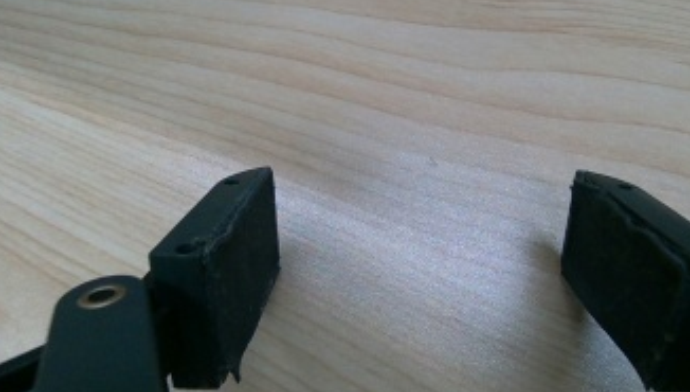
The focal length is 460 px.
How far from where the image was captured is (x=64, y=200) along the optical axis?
122 mm

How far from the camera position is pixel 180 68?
14.0cm

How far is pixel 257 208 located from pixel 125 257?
0.049 meters

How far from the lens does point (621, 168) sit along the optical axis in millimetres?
116

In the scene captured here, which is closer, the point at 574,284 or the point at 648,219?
the point at 648,219

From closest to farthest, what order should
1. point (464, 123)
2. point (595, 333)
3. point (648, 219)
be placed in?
point (648, 219) < point (595, 333) < point (464, 123)

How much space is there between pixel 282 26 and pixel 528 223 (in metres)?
0.095

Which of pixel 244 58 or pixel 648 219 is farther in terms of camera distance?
pixel 244 58

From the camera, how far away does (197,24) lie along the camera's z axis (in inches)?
5.83

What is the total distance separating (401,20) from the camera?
14.5 cm

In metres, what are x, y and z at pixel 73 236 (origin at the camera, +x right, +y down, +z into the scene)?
(-0.066, 0.010, 0.118)

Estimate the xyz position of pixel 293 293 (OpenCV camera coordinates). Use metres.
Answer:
(-0.012, 0.022, 0.108)

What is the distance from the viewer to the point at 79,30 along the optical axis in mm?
150

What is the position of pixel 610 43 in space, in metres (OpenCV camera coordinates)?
(0.083, -0.048, 0.136)

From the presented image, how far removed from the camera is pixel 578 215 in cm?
8.5

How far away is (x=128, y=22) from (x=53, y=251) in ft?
0.250

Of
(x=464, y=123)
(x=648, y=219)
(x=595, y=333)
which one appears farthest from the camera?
(x=464, y=123)

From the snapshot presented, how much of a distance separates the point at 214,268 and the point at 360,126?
71 millimetres

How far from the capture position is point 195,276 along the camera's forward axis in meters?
0.065

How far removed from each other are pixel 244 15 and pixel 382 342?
0.109 m

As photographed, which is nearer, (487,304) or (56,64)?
(487,304)

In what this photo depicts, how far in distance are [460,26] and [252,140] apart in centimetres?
7.4

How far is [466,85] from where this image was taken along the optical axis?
132 millimetres
